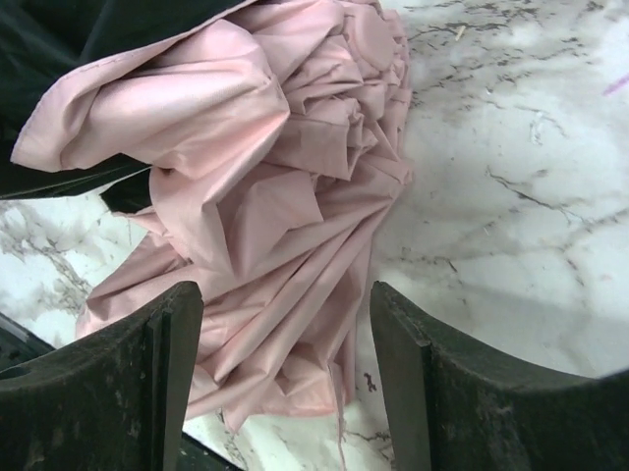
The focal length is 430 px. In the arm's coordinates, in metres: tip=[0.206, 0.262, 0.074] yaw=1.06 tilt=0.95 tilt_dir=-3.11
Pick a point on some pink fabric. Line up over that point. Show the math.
Pink fabric: pixel (260, 105)
Spot straight below the gripper: (335, 276)
Error right in the picture ≈ 0.019 m (measured parallel to the ground, though from here the point appears left of the landing spot)
Error up in the picture ≈ 0.056 m
Picture right, in the arm's axes = (cos(yaw), sin(yaw)) = (cos(1.06), sin(1.06)) = (0.489, 0.872)
Picture up, in the arm's axes = (-sin(yaw), cos(yaw)) = (-0.872, 0.489)
Move = error right * picture right + error up * picture up = 0.019 * (0.489, 0.872) + 0.056 * (-0.872, 0.489) = (-0.040, 0.044) m
New position = tip + move = (0.206, 0.262) + (-0.040, 0.044) = (0.166, 0.306) m
Length of the move = sqrt((-0.040)^2 + 0.044^2) = 0.059 m
Lined up to begin with (within 0.02 m)? 0.059 >= 0.02, so no
